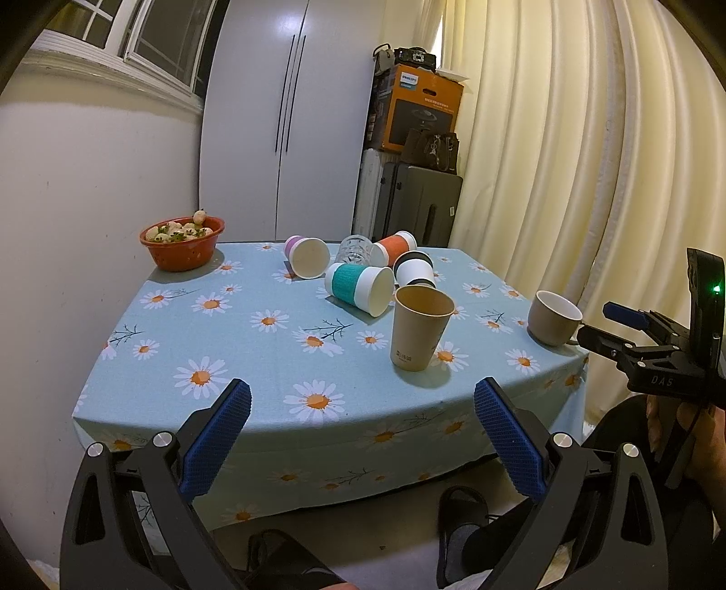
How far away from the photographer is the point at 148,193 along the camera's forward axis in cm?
78.3

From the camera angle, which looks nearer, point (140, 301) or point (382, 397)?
point (382, 397)

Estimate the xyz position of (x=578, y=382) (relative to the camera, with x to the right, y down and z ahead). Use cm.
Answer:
(42.1, 15.6, 41.5)

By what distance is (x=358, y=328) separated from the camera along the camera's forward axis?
1.287ft

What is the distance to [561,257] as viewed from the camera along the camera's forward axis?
85.4 centimetres

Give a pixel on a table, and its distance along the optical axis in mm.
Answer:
[218,318], 358 mm

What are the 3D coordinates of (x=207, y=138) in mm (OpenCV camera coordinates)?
(-925, -972, 1248)

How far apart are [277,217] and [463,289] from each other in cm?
142.6

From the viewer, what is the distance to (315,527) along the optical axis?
0.450 m

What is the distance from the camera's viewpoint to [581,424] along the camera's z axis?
383mm

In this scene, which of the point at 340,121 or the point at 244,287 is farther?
the point at 340,121

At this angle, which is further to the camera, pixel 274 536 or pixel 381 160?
pixel 381 160

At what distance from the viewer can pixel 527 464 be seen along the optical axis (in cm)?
6.4

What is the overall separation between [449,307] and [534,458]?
0.837 feet

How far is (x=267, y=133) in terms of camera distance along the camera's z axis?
1362 mm

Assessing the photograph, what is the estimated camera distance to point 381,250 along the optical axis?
0.555m

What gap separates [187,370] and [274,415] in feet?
0.400

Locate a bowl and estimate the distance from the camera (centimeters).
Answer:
[184,248], 41.7 centimeters

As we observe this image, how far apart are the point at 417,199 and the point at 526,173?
22.23 inches
